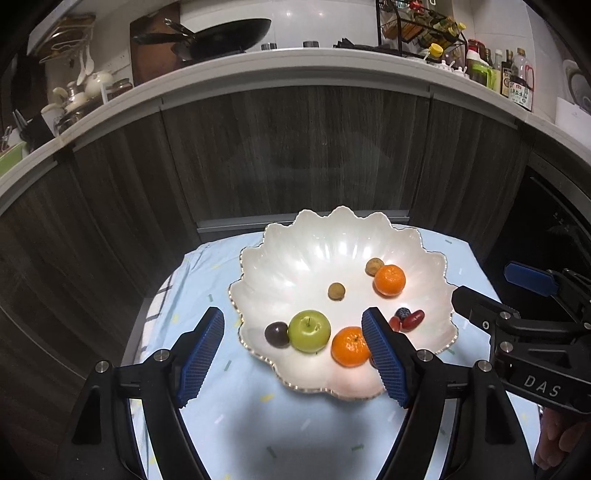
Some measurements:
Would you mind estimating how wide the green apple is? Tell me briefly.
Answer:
Something like 4.7 centimeters.
